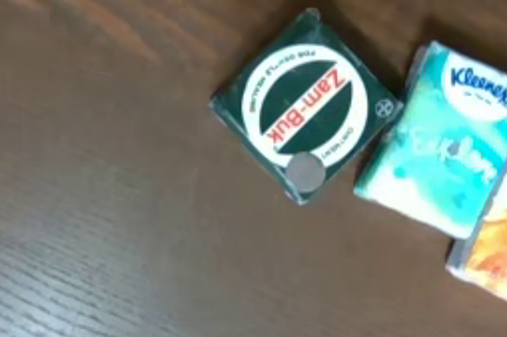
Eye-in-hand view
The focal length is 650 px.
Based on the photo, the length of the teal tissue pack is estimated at 7.2 centimeters.
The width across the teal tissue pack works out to 5.0 centimeters.
